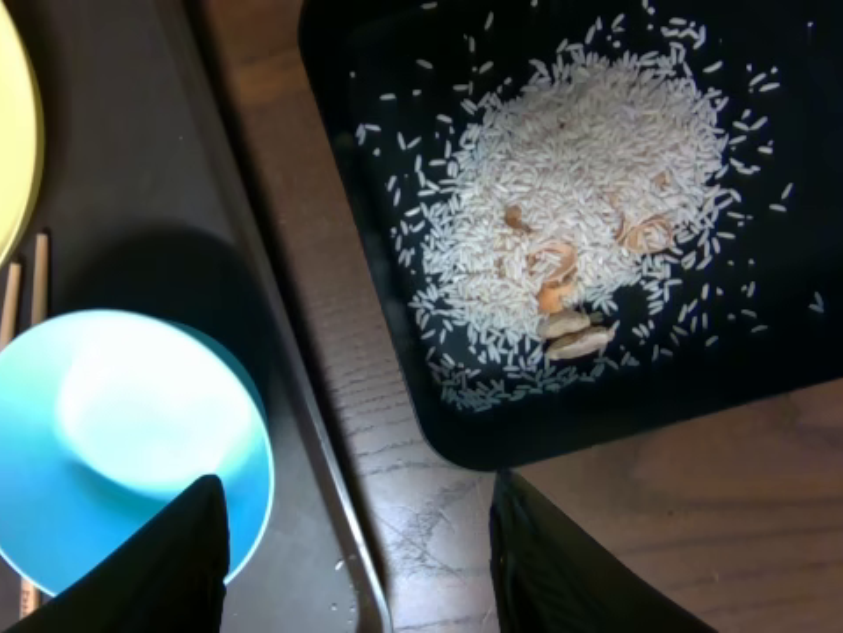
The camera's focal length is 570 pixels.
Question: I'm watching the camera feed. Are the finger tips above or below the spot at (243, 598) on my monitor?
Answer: Above.

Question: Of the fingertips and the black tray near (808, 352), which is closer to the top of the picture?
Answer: The black tray near (808, 352).

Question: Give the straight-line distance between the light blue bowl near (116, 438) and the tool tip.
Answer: 20 cm.

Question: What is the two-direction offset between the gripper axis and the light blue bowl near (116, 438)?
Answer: Left by 11 cm, down by 9 cm.

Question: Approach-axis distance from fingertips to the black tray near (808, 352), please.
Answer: 14 cm.

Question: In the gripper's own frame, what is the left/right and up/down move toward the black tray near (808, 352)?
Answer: Right by 19 cm, down by 4 cm.

